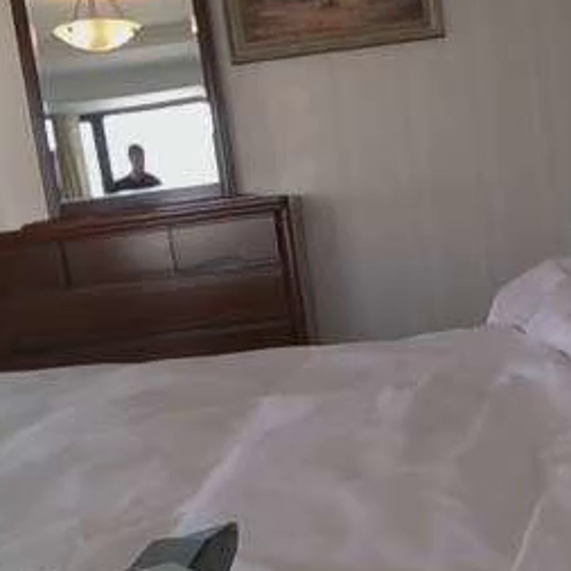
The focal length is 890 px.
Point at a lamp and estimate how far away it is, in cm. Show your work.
Pixel: (93, 32)
Edge pixels: (75, 5), (116, 46)
Apparent size = √((116 − 75)² + (46 − 5)²) = 58 px
Physical size ≈ 20.4 cm
Depth = focal length × physical size / apparent size = 890 × 20.4 / 58 = 313.0 cm
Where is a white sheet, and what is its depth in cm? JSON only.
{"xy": [454, 472], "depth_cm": 68.1}
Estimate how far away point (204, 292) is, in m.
2.90
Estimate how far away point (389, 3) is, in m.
3.23
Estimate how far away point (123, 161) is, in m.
3.26
